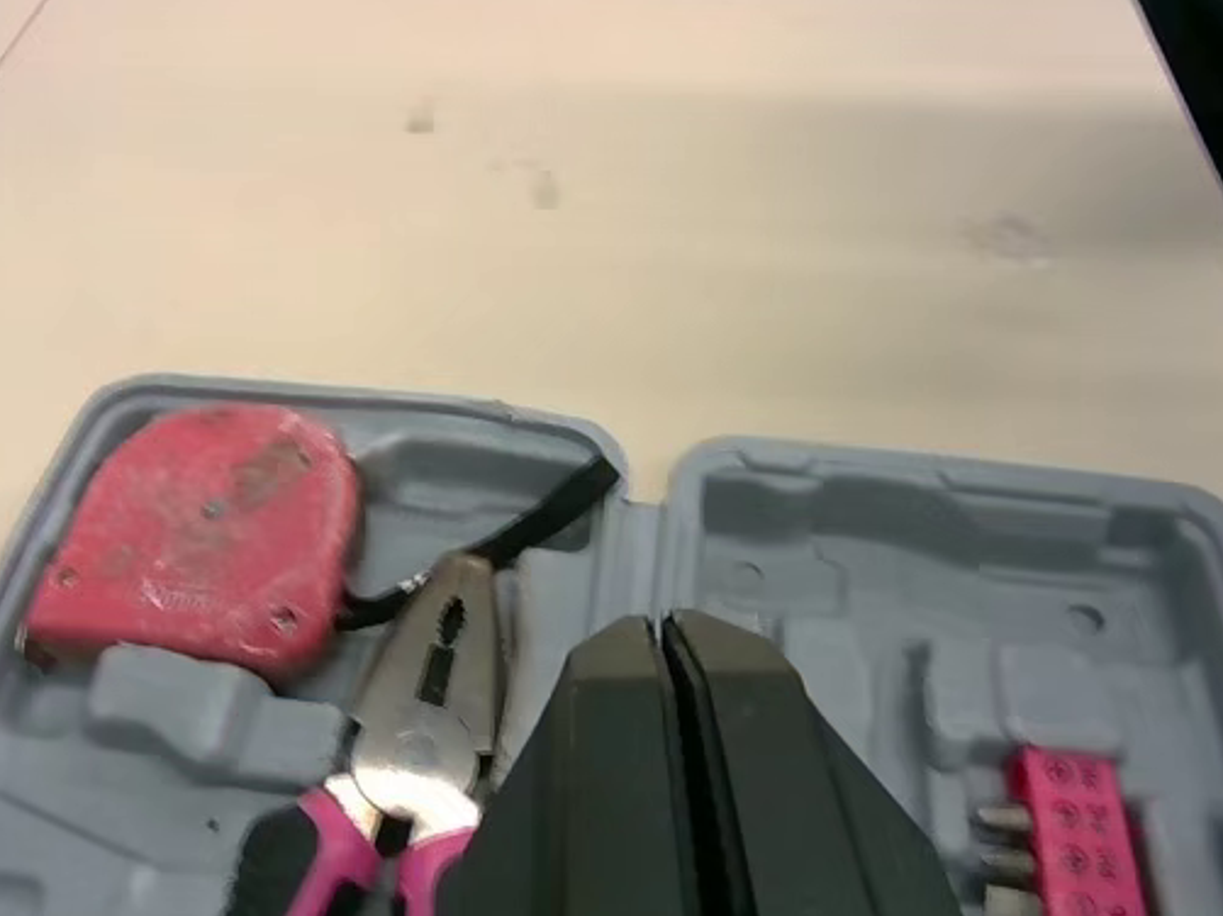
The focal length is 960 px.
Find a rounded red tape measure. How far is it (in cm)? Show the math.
Position in the image: (200, 529)
Edge pixels: (75, 515), (350, 550)
Size in pixels = √((350 - 75)² + (550 - 515)²) = 277 px
True size ≈ 5.6 cm
Distance from the camera = focal length × true size / size in pixels = 960 × 5.6 / 277 = 19.4 cm
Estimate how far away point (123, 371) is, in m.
0.243
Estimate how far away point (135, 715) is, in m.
0.174
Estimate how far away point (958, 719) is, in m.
0.174
